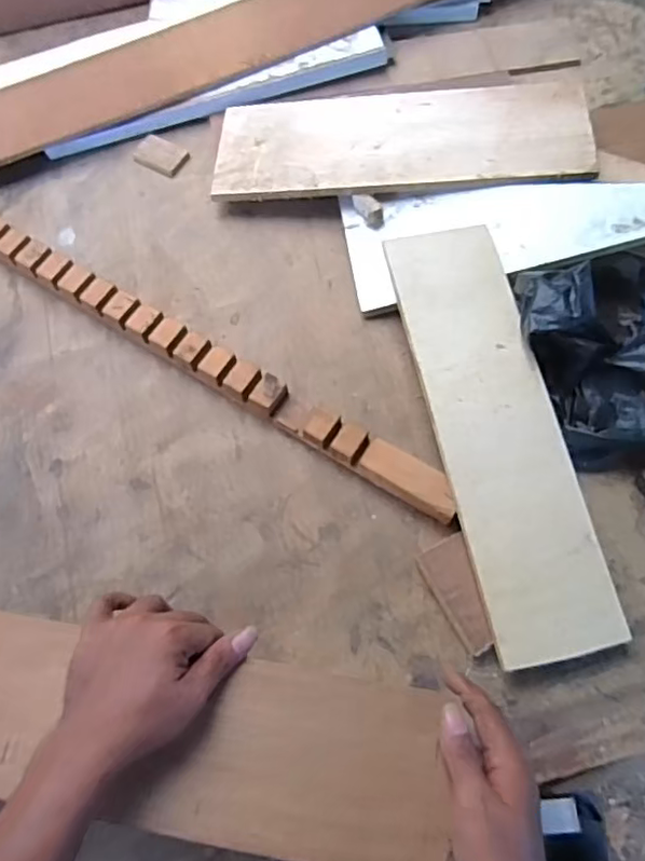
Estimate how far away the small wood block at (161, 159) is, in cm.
85.5
